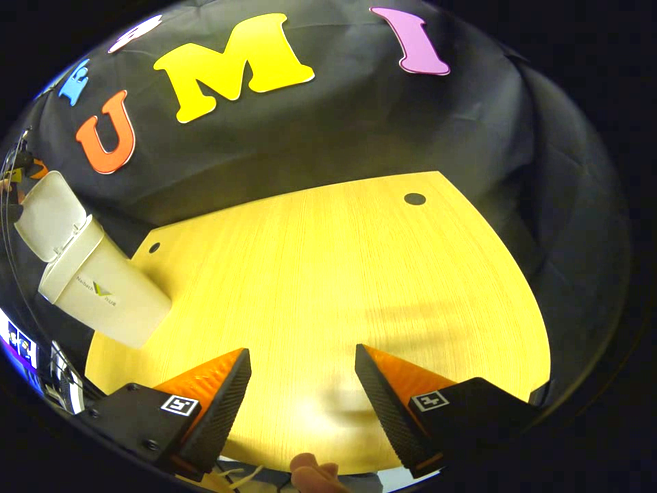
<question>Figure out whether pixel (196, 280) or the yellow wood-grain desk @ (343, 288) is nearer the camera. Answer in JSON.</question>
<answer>{"estimate": "yellow wood-grain desk @ (343, 288)"}</answer>
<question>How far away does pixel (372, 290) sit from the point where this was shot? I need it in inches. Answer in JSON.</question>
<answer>{"estimate_in": 14.4}</answer>
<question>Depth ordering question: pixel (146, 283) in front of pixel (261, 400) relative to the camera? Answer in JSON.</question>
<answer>{"estimate": false}</answer>
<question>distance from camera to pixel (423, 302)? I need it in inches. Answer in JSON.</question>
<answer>{"estimate_in": 12.9}</answer>
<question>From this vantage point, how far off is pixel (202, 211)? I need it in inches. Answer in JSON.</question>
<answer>{"estimate_in": 26.0}</answer>
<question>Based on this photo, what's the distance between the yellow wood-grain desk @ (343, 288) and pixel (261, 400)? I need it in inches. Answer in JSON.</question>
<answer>{"estimate_in": 10.1}</answer>
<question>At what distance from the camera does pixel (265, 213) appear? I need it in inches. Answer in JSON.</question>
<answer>{"estimate_in": 23.8}</answer>
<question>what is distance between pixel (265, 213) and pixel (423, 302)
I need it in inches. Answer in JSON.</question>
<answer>{"estimate_in": 19.0}</answer>
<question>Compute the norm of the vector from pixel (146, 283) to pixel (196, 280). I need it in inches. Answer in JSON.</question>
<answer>{"estimate_in": 5.2}</answer>
